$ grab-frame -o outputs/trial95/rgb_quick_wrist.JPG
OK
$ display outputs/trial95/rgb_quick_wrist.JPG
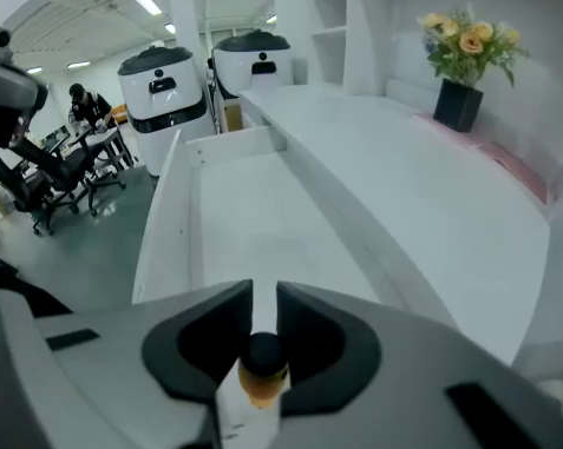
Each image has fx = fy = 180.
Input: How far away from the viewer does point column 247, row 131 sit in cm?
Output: 43.7 centimeters
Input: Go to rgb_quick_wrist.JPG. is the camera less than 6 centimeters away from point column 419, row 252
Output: Nope
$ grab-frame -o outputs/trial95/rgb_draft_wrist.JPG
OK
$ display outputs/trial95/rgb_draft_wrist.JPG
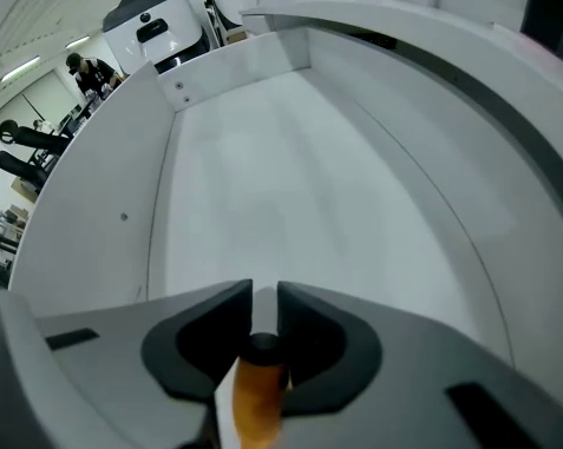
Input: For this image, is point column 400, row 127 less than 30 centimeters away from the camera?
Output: Yep
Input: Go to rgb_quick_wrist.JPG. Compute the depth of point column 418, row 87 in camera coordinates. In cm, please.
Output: 45.7 centimeters
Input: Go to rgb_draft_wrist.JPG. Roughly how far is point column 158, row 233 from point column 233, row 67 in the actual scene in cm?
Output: 30.6 centimeters
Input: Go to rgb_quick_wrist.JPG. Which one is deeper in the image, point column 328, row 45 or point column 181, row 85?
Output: Point column 181, row 85
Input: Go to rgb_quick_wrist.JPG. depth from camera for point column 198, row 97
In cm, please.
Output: 94.8 centimeters
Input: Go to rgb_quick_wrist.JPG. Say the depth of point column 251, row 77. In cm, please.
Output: 90.4 centimeters
